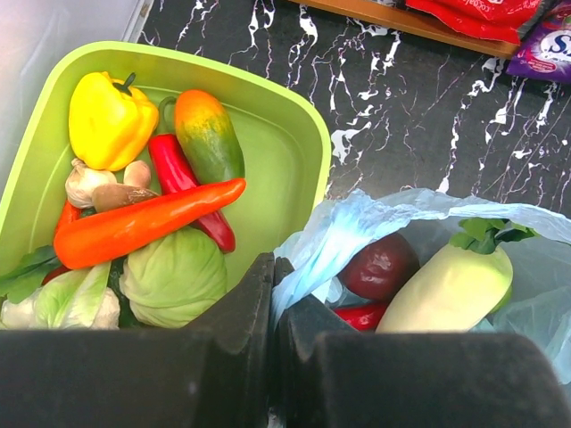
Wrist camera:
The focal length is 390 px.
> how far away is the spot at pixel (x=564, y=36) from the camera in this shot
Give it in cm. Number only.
39.1
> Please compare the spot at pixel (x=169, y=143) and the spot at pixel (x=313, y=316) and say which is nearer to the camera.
spot at pixel (x=313, y=316)
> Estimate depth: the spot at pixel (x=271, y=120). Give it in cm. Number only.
41.5
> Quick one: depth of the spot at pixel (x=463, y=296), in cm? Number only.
30.3
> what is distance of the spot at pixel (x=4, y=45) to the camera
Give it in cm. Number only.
30.6
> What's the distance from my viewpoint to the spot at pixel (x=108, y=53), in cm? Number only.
35.7
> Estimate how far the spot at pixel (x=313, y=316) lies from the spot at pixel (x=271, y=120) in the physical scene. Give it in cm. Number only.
35.2
